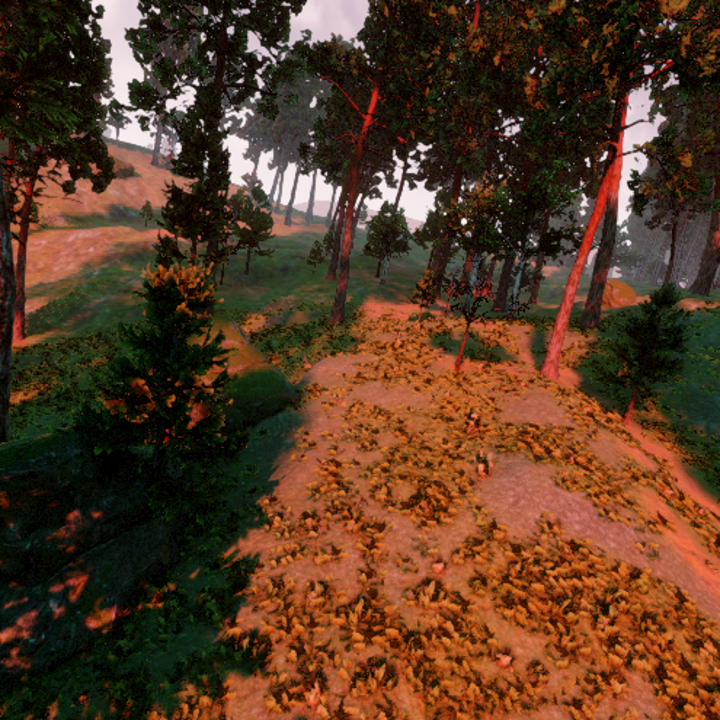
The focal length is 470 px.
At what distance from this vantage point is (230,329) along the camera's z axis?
23678 millimetres

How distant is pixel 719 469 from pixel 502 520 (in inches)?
509

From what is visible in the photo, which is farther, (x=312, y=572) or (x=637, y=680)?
(x=312, y=572)

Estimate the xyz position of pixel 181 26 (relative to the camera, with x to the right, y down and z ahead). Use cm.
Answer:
(-1340, -2516, 3378)

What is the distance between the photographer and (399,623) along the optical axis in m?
11.0

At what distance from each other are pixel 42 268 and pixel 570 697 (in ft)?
173

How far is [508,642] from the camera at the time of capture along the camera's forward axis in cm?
1054

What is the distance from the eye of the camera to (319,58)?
3067 cm

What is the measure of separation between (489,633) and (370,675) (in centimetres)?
280

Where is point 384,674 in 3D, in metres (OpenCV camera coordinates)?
(0.54, 6.46, 10.09)

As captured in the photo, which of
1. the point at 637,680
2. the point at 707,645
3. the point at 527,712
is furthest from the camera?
the point at 707,645

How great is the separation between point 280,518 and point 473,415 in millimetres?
7527

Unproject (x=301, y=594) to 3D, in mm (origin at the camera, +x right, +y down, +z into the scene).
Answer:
(-1430, 5808, 12116)

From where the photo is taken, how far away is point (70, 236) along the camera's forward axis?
49875 mm

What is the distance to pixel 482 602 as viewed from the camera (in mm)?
11252

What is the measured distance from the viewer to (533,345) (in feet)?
95.0

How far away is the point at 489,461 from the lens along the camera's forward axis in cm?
1453

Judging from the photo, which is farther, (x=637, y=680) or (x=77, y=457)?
(x=77, y=457)

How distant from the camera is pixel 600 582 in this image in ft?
38.3

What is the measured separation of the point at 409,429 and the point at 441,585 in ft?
21.5

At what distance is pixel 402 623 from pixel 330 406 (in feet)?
31.8

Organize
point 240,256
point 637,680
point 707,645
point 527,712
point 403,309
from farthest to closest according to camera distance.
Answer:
1. point 240,256
2. point 403,309
3. point 707,645
4. point 637,680
5. point 527,712

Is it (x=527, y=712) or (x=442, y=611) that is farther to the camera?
(x=442, y=611)
